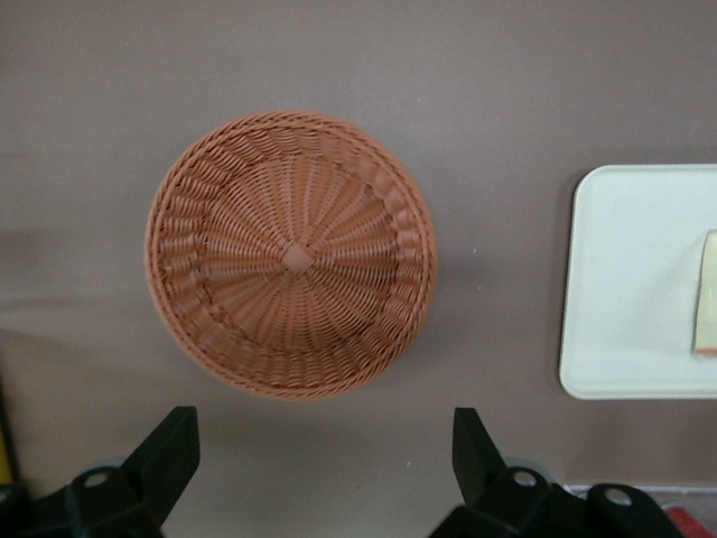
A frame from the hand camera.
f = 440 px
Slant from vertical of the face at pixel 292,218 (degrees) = 86
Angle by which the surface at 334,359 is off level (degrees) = 60
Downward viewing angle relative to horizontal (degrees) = 79
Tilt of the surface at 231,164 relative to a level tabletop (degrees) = 56
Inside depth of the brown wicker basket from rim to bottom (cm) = 4.8
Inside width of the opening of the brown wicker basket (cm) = 27.4
